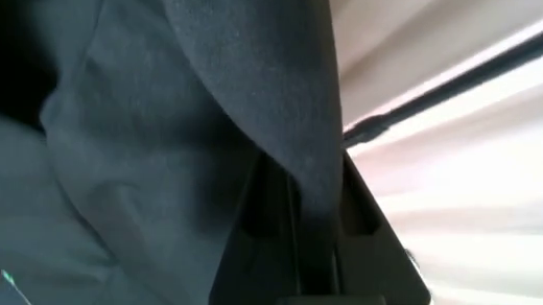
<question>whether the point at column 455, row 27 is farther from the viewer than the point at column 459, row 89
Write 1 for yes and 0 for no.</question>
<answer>1</answer>
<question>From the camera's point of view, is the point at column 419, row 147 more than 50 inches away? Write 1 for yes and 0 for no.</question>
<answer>0</answer>
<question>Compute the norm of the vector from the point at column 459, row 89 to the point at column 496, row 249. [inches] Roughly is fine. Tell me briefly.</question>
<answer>About 21 inches apart.</answer>
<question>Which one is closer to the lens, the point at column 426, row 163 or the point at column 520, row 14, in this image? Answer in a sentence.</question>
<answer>The point at column 520, row 14 is closest.</answer>
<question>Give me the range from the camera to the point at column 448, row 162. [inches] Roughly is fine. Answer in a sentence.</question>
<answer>The point at column 448, row 162 sits about 28 inches away.</answer>
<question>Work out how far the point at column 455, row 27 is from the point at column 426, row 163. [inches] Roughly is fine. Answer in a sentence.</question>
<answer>It comes to 12 inches.</answer>
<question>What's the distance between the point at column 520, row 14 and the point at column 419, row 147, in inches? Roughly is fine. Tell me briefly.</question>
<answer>Around 13 inches, point to point.</answer>
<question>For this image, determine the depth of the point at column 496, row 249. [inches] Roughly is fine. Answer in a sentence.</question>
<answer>I'd say 29 inches.</answer>
